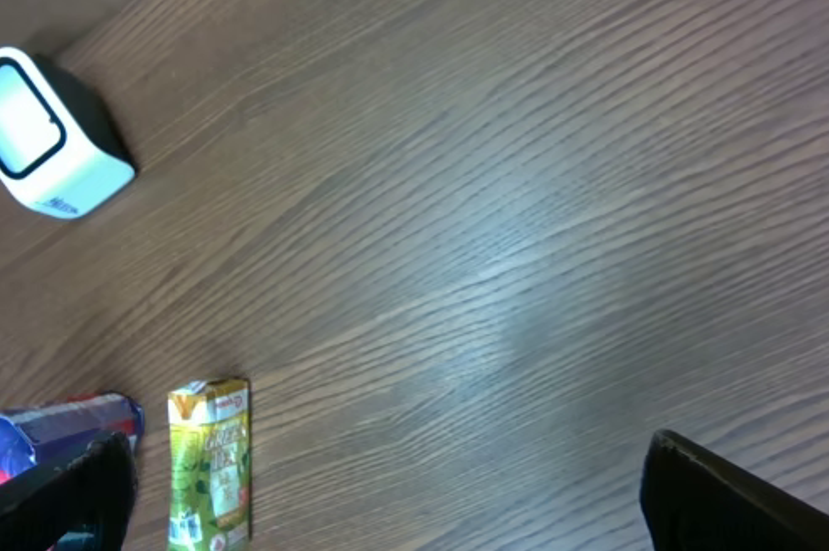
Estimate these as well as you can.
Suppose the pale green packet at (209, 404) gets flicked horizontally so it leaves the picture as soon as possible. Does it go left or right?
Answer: left
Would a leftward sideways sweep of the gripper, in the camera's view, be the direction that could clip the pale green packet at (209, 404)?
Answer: yes
